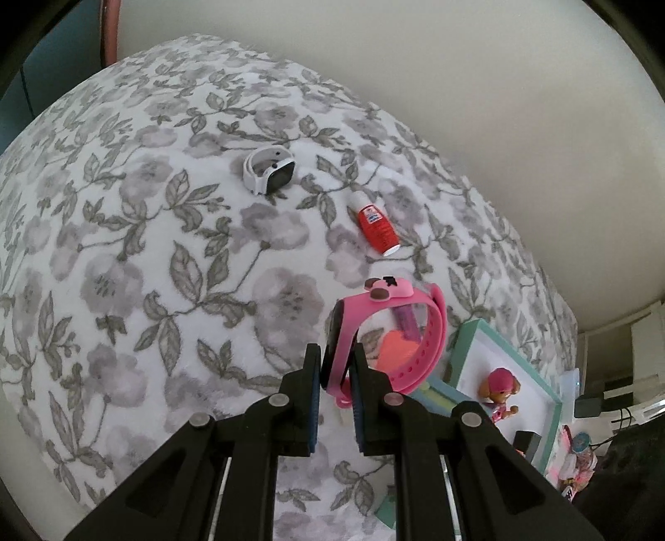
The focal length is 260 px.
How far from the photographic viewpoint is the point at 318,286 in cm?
22.6

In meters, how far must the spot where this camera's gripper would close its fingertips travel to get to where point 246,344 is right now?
0.090

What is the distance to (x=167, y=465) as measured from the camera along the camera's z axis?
0.152 ft

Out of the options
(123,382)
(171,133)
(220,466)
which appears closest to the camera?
(220,466)

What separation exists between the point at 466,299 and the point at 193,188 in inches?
13.08

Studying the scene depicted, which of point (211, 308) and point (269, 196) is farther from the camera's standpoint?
point (269, 196)

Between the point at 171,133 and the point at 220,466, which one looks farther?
the point at 171,133

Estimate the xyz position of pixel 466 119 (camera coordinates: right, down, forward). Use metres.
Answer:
(0.238, -0.294, 0.334)

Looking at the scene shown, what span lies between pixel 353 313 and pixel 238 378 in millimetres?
131

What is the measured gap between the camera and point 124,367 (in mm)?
146

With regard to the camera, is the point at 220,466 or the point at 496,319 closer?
the point at 220,466

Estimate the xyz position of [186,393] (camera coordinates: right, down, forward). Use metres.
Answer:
(-0.110, 0.082, 0.160)

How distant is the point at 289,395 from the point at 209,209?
19.9 centimetres

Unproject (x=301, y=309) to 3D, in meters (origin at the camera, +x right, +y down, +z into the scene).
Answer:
(-0.025, 0.020, 0.214)

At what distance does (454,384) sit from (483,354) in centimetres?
8.7

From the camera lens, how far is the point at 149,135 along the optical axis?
216 millimetres

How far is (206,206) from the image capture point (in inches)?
8.45

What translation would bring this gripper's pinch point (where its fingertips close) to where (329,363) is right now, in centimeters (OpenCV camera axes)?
(0.0, -0.3, -2.9)

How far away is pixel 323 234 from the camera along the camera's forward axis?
24.6cm

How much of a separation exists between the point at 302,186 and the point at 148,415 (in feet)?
0.861

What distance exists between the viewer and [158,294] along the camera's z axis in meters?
0.176

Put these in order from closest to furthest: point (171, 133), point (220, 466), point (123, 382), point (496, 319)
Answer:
point (220, 466) → point (123, 382) → point (171, 133) → point (496, 319)

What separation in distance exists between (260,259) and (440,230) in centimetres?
22.5

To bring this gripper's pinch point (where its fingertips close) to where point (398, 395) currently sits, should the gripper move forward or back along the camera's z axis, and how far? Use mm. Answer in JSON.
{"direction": "back", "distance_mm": 51}

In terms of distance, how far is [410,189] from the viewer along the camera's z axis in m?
0.314

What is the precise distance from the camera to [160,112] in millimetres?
232

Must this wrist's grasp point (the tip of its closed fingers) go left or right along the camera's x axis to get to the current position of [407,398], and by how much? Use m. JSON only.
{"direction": "right", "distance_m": 0.026}
